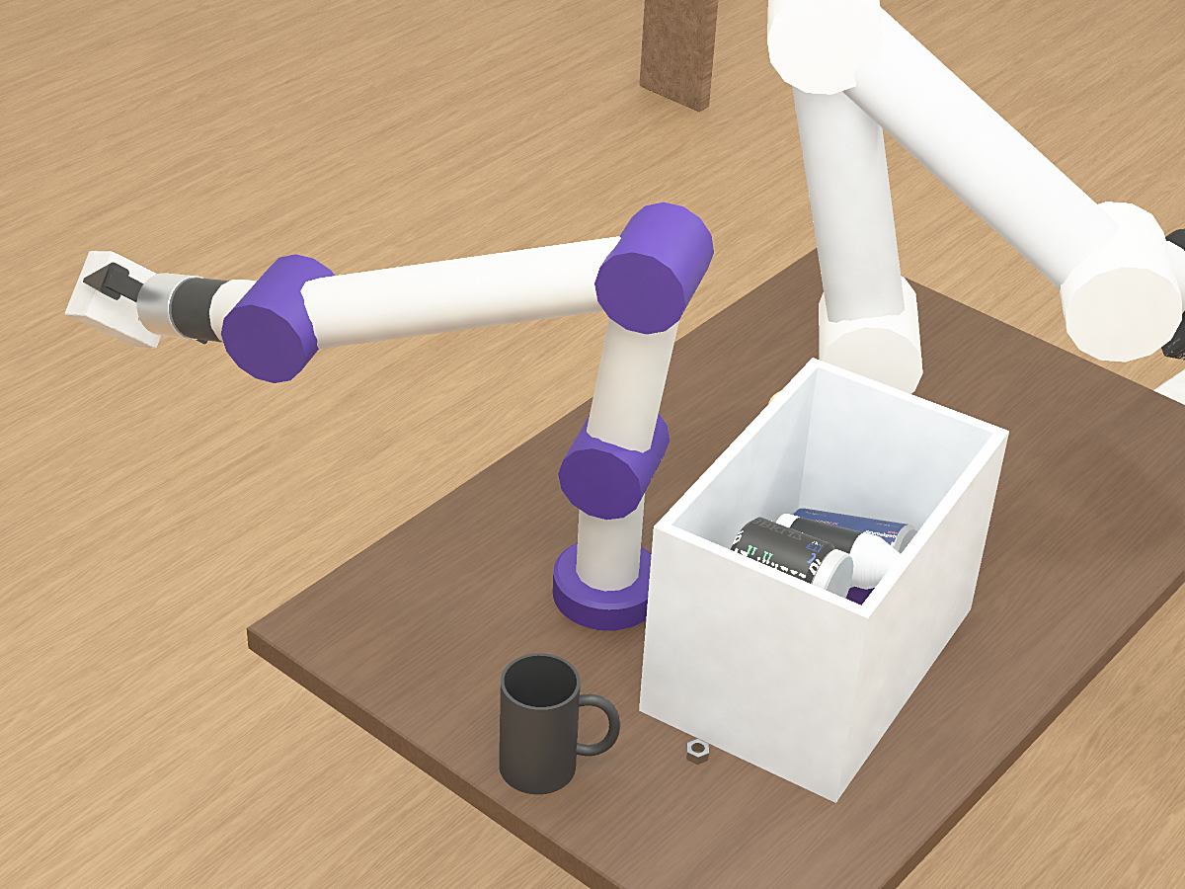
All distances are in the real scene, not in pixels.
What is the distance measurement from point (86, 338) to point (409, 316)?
6.389 feet

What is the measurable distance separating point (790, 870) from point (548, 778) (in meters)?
0.221

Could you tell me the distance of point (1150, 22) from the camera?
15.340ft

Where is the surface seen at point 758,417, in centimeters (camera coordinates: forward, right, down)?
(179.6, 15.1, -2.5)

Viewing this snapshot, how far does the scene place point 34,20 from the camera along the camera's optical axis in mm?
4444

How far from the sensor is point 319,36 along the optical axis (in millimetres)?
4441

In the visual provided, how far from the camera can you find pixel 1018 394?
221.6 centimetres

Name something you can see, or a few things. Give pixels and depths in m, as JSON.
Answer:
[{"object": "nut", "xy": [697, 756], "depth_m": 1.748}]

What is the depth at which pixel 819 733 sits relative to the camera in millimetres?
1691

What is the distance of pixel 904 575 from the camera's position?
1644 millimetres

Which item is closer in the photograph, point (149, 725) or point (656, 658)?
point (656, 658)

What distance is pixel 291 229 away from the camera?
3796 mm

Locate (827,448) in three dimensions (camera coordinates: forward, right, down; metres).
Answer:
(1.908, 0.227, 0.004)

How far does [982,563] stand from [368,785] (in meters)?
1.049

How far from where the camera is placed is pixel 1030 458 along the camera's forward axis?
6.968 ft

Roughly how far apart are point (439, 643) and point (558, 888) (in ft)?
2.655

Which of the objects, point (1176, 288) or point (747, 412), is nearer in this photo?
point (1176, 288)

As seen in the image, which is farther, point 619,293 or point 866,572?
point 866,572
